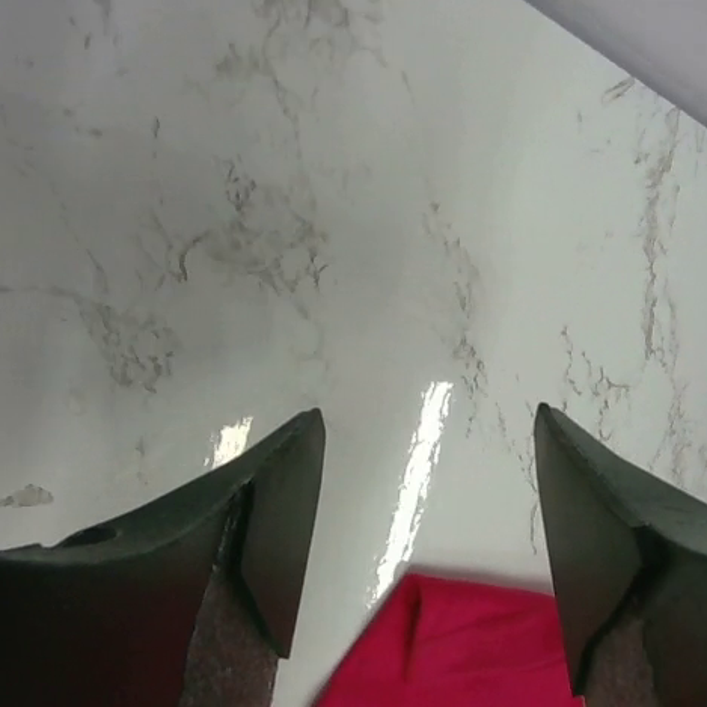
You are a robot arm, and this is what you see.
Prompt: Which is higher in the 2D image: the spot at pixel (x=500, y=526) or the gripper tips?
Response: the gripper tips

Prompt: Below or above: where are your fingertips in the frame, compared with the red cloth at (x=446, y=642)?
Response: above

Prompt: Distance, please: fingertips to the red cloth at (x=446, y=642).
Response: approximately 12.8 centimeters

